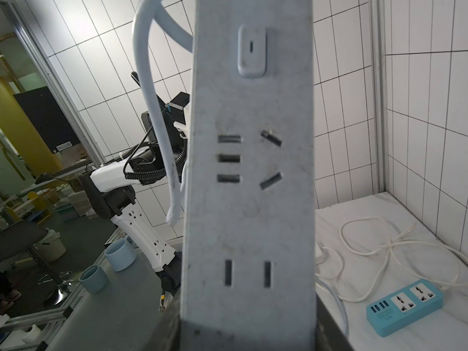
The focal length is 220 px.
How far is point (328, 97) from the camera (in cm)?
75.3
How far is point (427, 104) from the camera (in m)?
0.553
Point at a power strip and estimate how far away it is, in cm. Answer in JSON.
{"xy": [407, 305], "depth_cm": 47.6}
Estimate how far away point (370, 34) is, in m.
0.674
